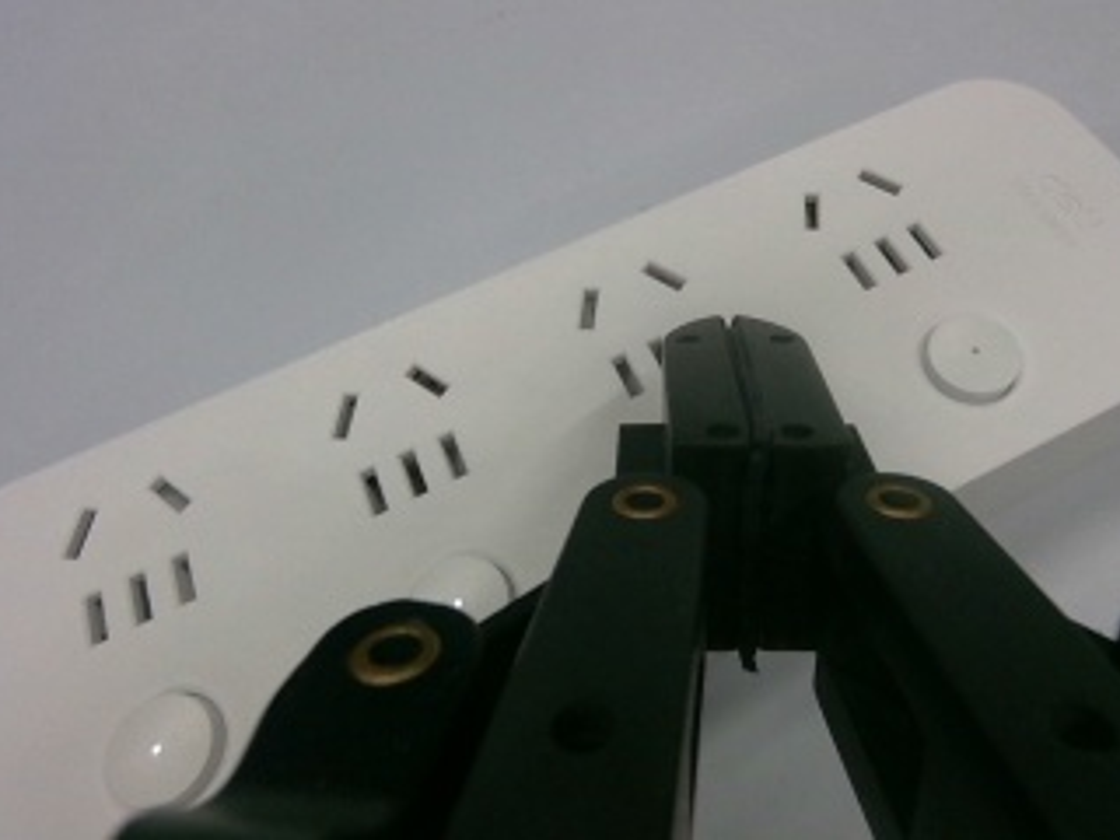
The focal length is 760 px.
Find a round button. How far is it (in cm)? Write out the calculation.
Location: (971, 348)
Edge pixels: (938, 324), (1005, 391)
Apparent size = sqrt((1005 - 938)^2 + (391 - 324)^2) = 95 px
Real size: about 1.4 cm
Distance from the camera = focal length * real size / apparent size = 760 * 1.4 / 95 = 11.2 cm
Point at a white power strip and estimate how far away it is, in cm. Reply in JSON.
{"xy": [992, 285], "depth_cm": 12.5}
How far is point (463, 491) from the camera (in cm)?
11.5
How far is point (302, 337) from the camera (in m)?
0.165
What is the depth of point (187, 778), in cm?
9.9
